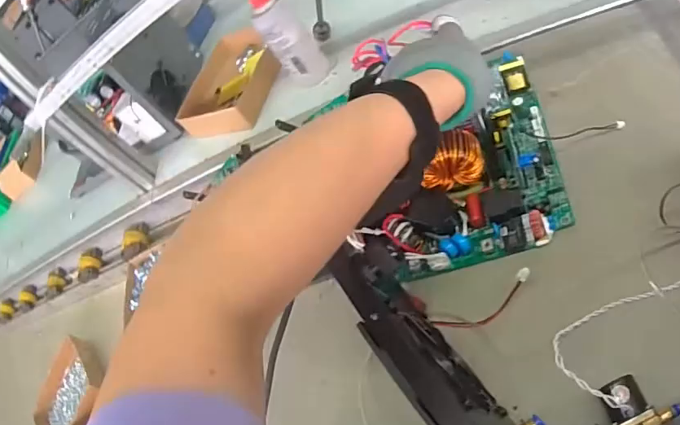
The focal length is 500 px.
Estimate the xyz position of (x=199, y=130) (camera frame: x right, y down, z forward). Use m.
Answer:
(-0.212, -0.114, 0.712)

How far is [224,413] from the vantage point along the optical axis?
17.1 centimetres

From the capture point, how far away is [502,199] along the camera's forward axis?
41.0cm

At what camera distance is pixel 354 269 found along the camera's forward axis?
333 millimetres

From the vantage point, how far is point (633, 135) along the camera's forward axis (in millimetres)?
385

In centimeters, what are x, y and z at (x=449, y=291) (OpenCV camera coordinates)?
(9.1, 6.8, 41.5)

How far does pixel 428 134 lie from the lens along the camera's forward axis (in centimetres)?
30.9

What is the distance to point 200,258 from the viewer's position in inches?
8.13

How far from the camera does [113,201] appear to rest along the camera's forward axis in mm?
791

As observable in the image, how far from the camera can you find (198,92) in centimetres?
73.6

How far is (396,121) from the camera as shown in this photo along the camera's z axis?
0.927 feet

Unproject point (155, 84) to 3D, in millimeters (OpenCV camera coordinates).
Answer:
(-294, -183, 715)
